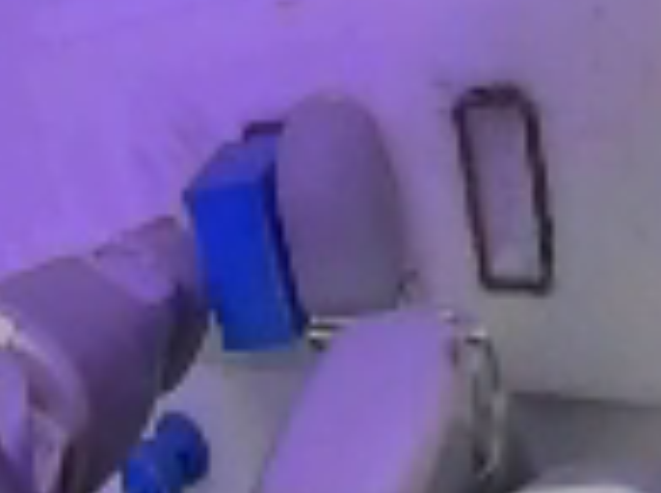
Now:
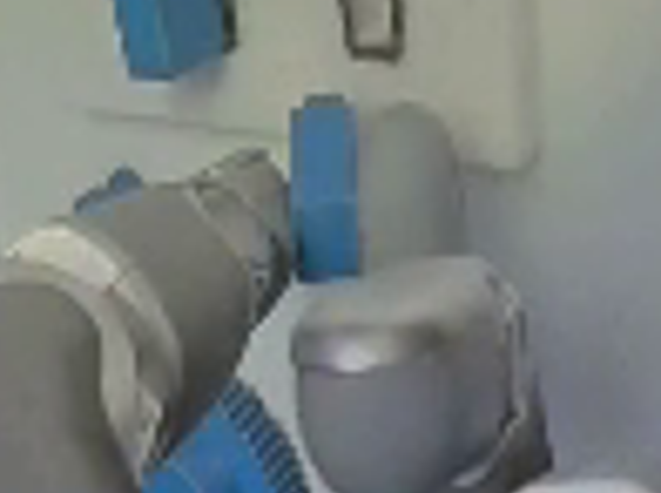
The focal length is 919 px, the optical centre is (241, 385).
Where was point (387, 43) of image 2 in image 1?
[533, 274]
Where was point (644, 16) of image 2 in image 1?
out of view
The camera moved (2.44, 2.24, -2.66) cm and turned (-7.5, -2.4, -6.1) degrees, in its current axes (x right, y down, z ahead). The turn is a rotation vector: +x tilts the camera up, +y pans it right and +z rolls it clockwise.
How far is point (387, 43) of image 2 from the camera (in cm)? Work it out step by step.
In image 1: (533, 274)
Lens distortion: too large to triangulate
Depth ≈ 14.9 cm
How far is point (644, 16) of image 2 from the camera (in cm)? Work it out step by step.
In image 1: out of view, so can't triangulate
Depth ≈ 12.6 cm
